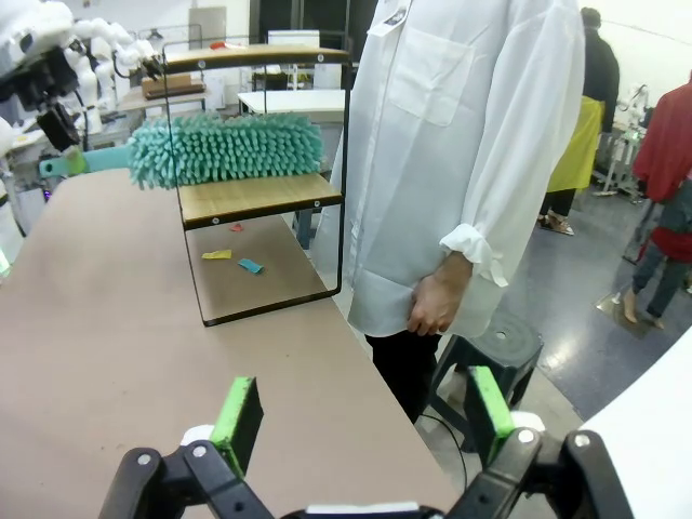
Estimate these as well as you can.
From where this photo was taken, how far away is the spot at (238, 188)? Give it in m. Format: JSON
=> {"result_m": 0.50}
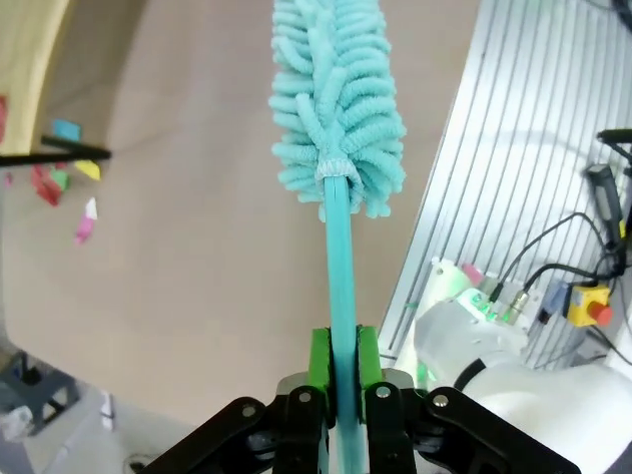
From where this photo was taken, how far away is the spot at (125, 155)? Give it in m. Format: JSON
=> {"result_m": 0.41}
